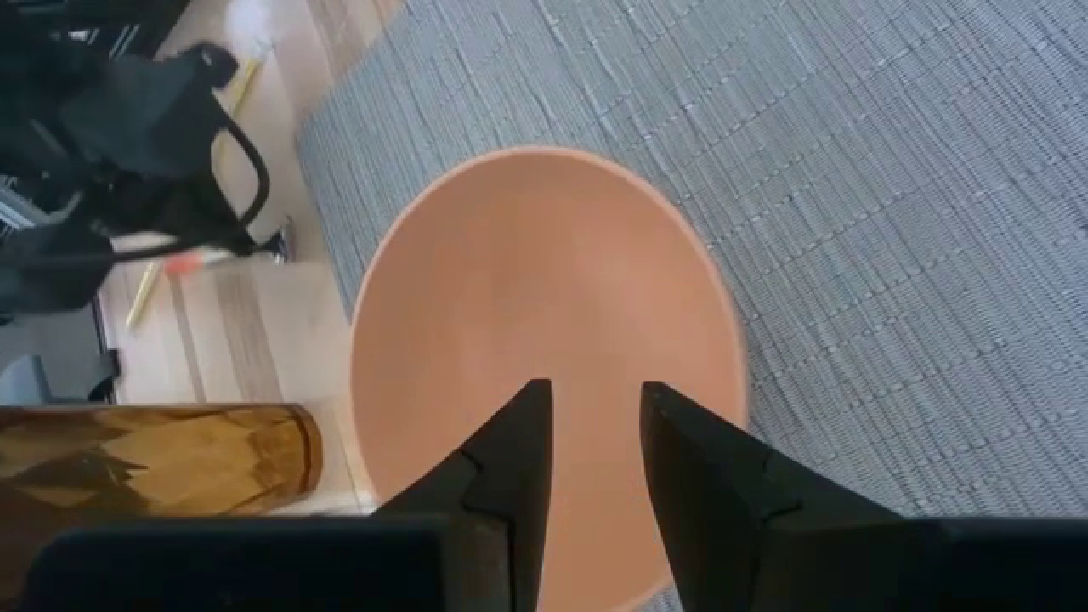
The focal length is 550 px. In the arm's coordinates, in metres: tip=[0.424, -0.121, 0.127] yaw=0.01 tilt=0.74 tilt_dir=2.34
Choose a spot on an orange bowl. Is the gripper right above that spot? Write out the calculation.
Orange bowl: pixel (541, 279)
Going straight down, the gripper lands at: (744, 398)
Error right in the image ≈ -0.075 m
Error up in the image ≈ 0.050 m
Image right, in the arm's axes = (cos(yaw), sin(yaw)) = (cos(0.01), sin(0.01)) = (1.000, 0.010)
Image up, in the arm's axes = (-sin(yaw), cos(yaw)) = (-0.010, 1.000)
Move = error right * image right + error up * image up = -0.075 * (1.000, 0.010) + 0.050 * (-0.010, 1.000) = (-0.075, 0.049) m
Goal = tip + move = (0.424, -0.121) + (-0.075, 0.049) = (0.349, -0.072) m
Distance to move = sqrt((-0.075)^2 + 0.049^2) = 0.090 m
Lined up (within 0.02 m)? 0.090 >= 0.02, so no
